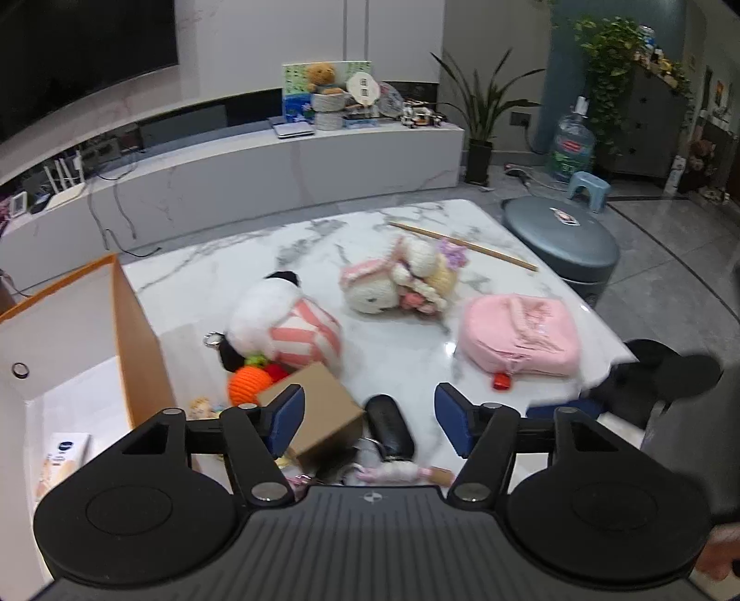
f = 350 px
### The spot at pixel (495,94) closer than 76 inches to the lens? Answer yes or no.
Yes.

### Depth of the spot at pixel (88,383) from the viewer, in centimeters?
27.3 centimeters.

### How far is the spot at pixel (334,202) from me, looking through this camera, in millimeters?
1425 millimeters.

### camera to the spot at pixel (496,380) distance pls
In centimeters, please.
29.7 centimeters.

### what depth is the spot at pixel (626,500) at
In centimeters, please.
4.4 centimeters.

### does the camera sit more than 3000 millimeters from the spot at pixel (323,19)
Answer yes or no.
No.

